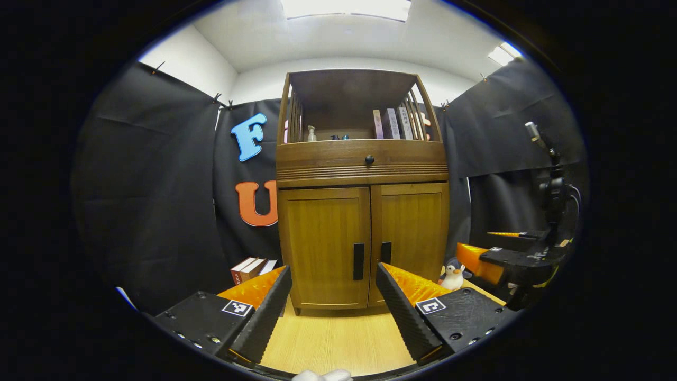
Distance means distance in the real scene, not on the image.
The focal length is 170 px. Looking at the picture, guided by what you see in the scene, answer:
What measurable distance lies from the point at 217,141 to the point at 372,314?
4.369 feet

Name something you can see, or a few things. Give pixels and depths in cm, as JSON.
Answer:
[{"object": "toy penguin", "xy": [454, 275], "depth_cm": 45.3}]

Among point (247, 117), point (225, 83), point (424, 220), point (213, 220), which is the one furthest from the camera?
point (225, 83)

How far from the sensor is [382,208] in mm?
447

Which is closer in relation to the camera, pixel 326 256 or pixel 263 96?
pixel 326 256

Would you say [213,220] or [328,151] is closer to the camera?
[328,151]

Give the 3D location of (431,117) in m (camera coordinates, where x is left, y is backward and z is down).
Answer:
(-0.339, -0.483, -0.302)

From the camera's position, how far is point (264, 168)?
2.949ft

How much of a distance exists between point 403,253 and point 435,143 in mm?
399

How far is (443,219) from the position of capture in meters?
0.441

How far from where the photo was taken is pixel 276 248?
2.882 feet

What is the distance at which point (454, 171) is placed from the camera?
3.223 ft

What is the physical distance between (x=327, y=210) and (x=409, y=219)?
0.774 feet

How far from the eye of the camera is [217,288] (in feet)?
2.098

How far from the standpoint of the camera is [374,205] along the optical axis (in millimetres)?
447

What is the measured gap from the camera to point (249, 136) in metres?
0.898

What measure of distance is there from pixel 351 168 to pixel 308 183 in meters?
0.126
